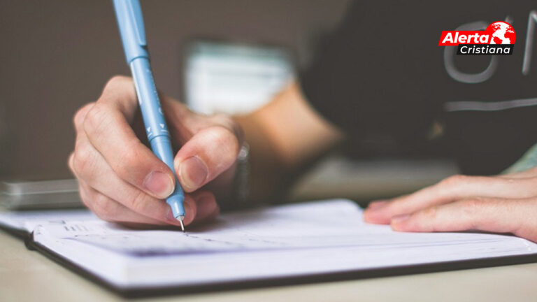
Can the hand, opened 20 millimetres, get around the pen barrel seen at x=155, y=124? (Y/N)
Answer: Y
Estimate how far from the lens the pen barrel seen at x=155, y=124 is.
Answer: Its depth is about 12.1 inches.
